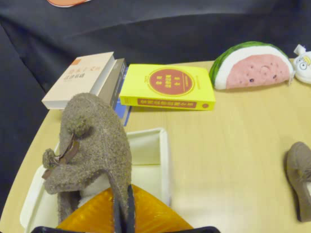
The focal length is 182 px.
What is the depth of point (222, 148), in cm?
38.0
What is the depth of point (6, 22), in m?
0.69
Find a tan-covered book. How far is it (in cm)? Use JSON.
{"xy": [78, 80], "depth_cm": 54.5}
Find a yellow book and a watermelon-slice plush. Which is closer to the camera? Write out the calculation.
Yellow book: at (168, 87), depth ≈ 50.9 cm
Watermelon-slice plush: at (251, 65), depth ≈ 44.3 cm
Depths: 44.3 < 50.9
Closer: watermelon-slice plush
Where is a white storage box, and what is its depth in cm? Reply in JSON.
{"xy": [154, 153], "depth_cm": 31.0}
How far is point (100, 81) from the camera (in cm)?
54.3
